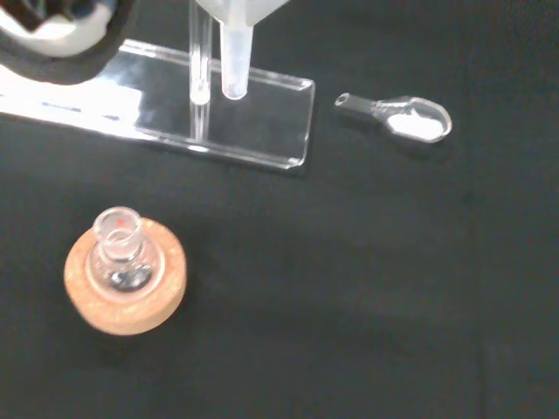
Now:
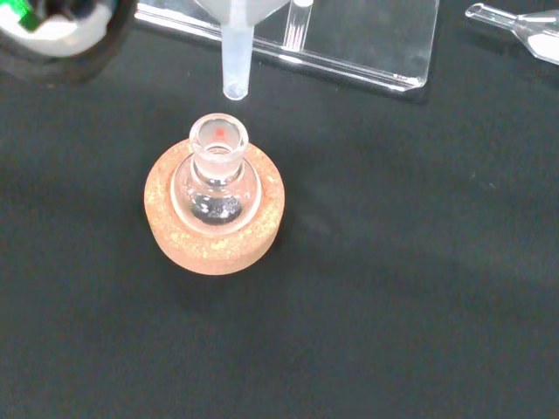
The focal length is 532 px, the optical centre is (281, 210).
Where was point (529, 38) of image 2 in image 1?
[389, 119]
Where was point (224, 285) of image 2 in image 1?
[137, 342]
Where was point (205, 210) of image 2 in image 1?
[118, 282]
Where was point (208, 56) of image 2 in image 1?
[122, 150]
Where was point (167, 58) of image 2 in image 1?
[86, 153]
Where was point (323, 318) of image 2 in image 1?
[223, 363]
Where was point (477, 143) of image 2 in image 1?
[348, 207]
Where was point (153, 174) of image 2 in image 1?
[71, 255]
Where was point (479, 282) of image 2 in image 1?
[351, 321]
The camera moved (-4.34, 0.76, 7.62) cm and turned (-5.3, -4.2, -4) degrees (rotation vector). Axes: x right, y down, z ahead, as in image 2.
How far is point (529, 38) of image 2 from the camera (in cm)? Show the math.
Same point in image 1: (389, 119)
Lens distortion: small
With the camera's turn undone = (389, 119) rotated by (5.3, 4.2, 4) degrees = (441, 75)
Disparity in x = 441 - 529 = -88 px
Pixels from centre = 441 - 281 = 160 px
Depth = (focal length * move right - pixels from centre * move ahead) / disparity = (532 * (-4.34) - 160 * 7.62) / (-88) = (-2308.88 - 1219.2) / (-88) = -3528.08 / (-88) = 40.1 cm
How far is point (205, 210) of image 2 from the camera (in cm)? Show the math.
Same point in image 1: (118, 282)
Lens distortion: small
With the camera's turn undone = (118, 282) rotated by (5.3, 4.2, 4) degrees = (158, 222)
Disparity in x = 158 - 205 = -47 px
Pixels from centre = 158 - 281 = -123 px
Depth = (focal length * move right - pixels from centre * move ahead) / disparity = (532 * (-4.34) - (-123) * 7.62) / (-47) = (-2308.88 - (-937.26)) / (-47) = -1371.62 / (-47) = 29.2 cm
